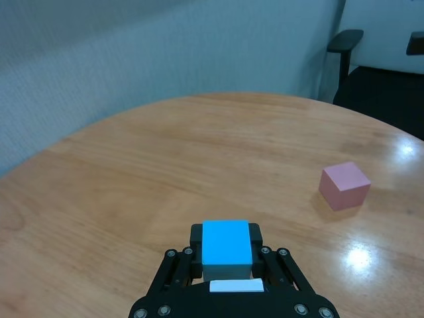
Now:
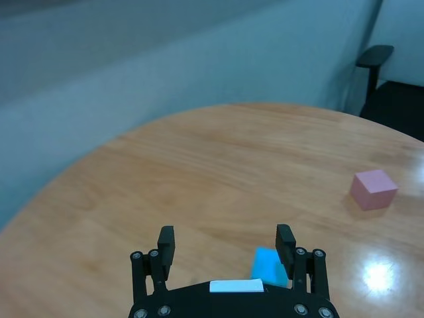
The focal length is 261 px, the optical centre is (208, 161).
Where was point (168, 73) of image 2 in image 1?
[118, 64]
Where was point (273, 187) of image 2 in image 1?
[233, 189]
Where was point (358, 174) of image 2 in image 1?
[326, 169]
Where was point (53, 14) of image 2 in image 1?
out of view
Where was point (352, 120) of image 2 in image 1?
[321, 107]
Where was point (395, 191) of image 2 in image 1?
[368, 187]
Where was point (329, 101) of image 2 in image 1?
[302, 90]
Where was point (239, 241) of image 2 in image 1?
hidden
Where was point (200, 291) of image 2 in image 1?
on the gripper
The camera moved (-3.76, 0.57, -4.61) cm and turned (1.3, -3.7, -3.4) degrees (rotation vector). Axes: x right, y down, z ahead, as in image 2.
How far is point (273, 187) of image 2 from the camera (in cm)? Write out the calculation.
Match in image 1: (233, 189)
Lens distortion: small
With the camera's turn undone = (233, 189) rotated by (-1.3, 3.7, 3.4) degrees = (248, 197)
Shift in x = 248 - 273 = -25 px
Pixels from centre = 248 - 208 = 40 px
Depth = (focal length · move right - pixels from centre · move ahead) / shift = (261 · (-3.76) - 40 · (-4.61)) / (-25) = (-981.36 - (-184.4)) / (-25) = -796.96 / (-25) = 31.9 cm
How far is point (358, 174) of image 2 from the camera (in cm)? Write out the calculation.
Match in image 1: (326, 169)
Lens distortion: small
With the camera's turn undone = (326, 169) rotated by (-1.3, 3.7, 3.4) degrees = (346, 183)
Shift in x = 346 - 358 = -12 px
Pixels from centre = 346 - 208 = 138 px
Depth = (focal length · move right - pixels from centre · move ahead) / shift = (261 · (-3.76) - 138 · (-4.61)) / (-12) = (-981.36 - (-636.18)) / (-12) = -345.18 / (-12) = 28.8 cm
